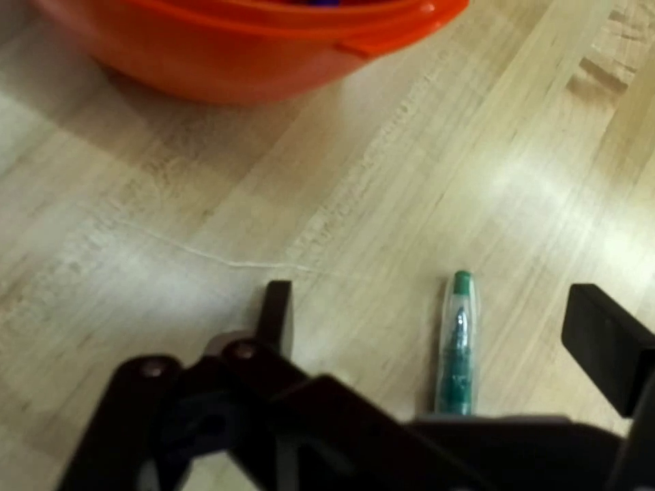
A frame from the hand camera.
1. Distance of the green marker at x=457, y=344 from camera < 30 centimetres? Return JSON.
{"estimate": true}
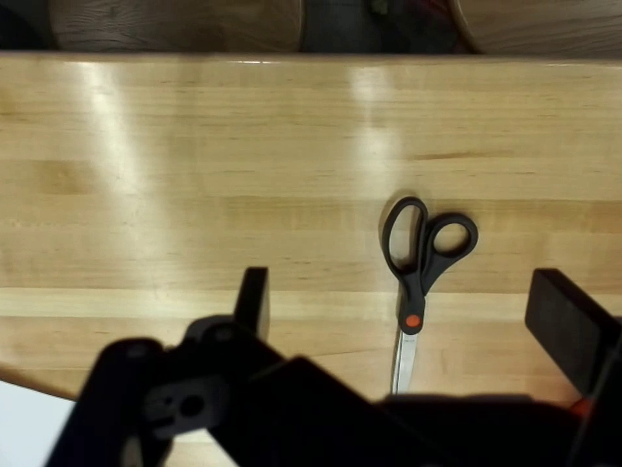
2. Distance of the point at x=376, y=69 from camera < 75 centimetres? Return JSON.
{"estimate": true}
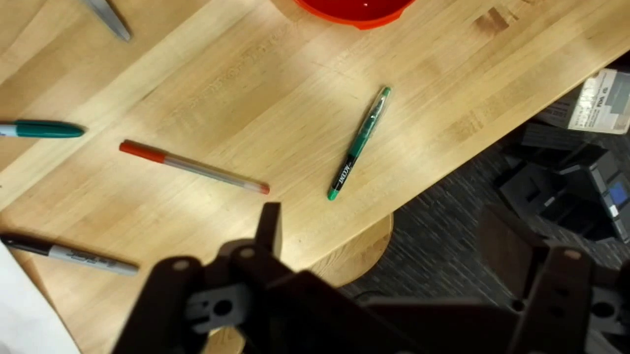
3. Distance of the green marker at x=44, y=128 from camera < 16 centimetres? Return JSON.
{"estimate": false}
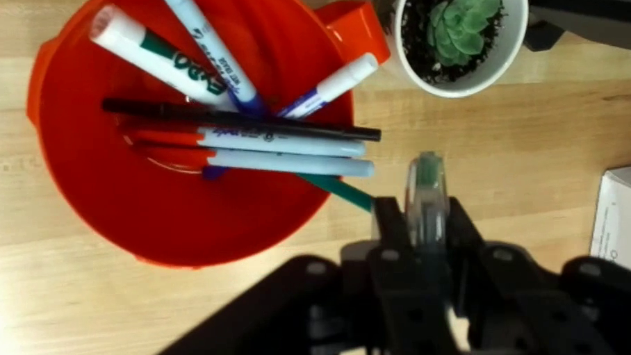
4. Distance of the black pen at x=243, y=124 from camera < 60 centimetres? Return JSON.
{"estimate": true}
